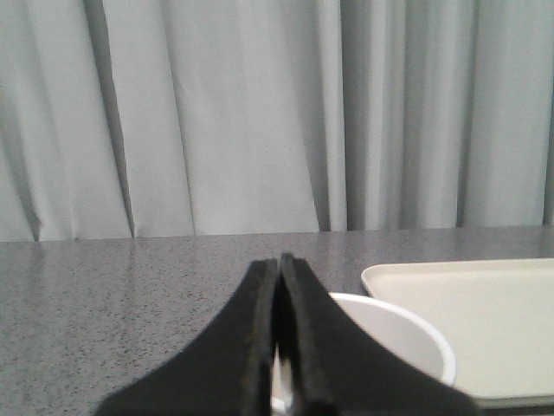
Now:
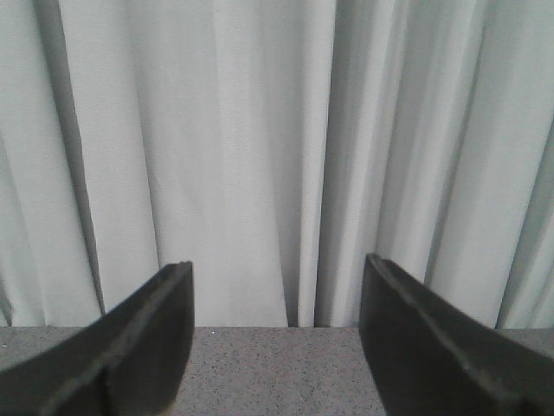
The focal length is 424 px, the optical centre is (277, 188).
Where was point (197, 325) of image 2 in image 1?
[226, 234]
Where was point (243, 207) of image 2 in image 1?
[264, 92]
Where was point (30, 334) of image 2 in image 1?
[58, 244]
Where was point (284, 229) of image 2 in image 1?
[306, 123]
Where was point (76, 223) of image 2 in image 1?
[103, 119]
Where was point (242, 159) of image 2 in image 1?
[260, 39]
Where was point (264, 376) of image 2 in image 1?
[299, 253]
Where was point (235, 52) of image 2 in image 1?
out of view
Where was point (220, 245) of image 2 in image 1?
[244, 140]
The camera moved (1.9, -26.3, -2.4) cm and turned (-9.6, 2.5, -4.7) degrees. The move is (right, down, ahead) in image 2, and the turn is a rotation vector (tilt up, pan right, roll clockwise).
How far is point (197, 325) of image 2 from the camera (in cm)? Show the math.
Match in image 1: (226, 234)
Lens distortion: small
Without the rotation = (226, 234) rotated by (9.6, -2.5, 4.7) degrees = (207, 158)
Disparity in y = 158 - 325 = -167 px
Pixels from centre = 158 - 188 = -30 px
Depth = (focal length * move down - pixels from centre * move ahead) / disparity = (424 * (-26.3) - (-30) * (-2.4)) / (-167) = (-11151.2 - 72) / (-167) = -11223.2 / (-167) = 67.2 cm
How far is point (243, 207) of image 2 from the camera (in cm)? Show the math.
Match in image 1: (264, 92)
Lens distortion: small
Without the rotation = (264, 92) rotated by (9.6, -2.5, 4.7) degrees = (256, 12)
Disparity in y = 12 - 207 = -195 px
Pixels from centre = 12 - 188 = -176 px
Depth = (focal length * move down - pixels from centre * move ahead) / disparity = (424 * (-26.3) - (-176) * (-2.4)) / (-195) = (-11151.2 - 422.4) / (-195) = -11573.6 / (-195) = 59.4 cm
